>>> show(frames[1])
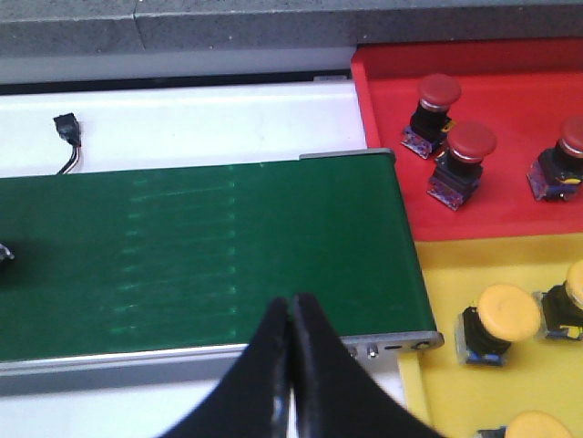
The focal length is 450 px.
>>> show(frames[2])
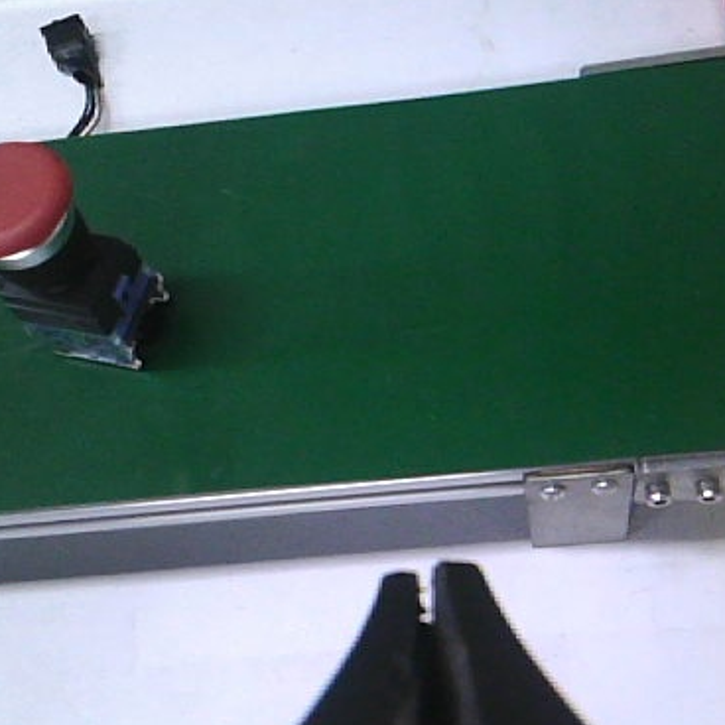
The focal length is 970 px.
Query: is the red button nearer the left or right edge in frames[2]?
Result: left
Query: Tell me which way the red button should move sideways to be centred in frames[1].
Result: left
